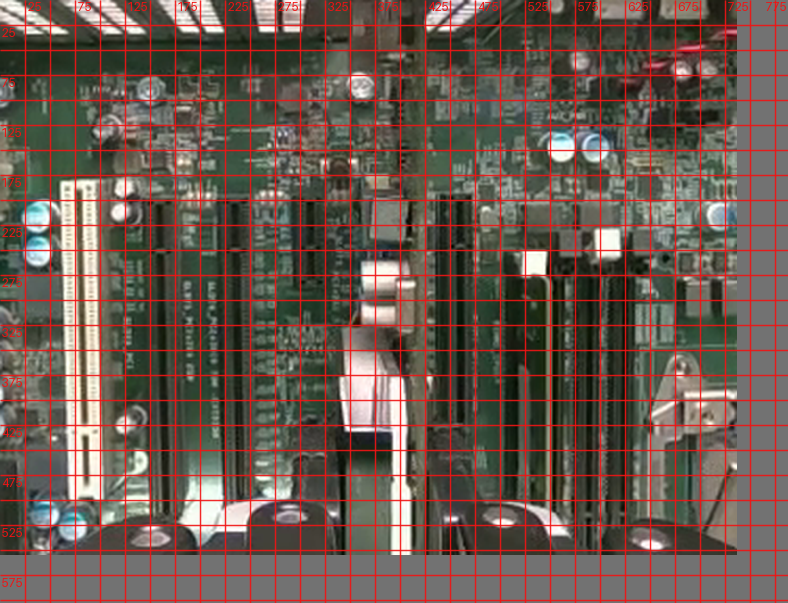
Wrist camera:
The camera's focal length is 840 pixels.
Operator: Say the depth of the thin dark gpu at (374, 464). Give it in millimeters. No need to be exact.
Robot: ~137mm.
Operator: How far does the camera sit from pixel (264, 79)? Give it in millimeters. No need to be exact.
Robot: ~228mm.
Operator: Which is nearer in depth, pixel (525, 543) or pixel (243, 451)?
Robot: Pixel (525, 543).
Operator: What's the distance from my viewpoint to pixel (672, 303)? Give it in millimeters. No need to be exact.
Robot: ~248mm.
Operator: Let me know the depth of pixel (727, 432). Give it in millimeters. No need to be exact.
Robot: ~253mm.
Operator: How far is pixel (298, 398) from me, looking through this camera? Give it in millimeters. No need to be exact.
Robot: ~241mm.
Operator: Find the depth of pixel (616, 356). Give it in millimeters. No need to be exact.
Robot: ~244mm.
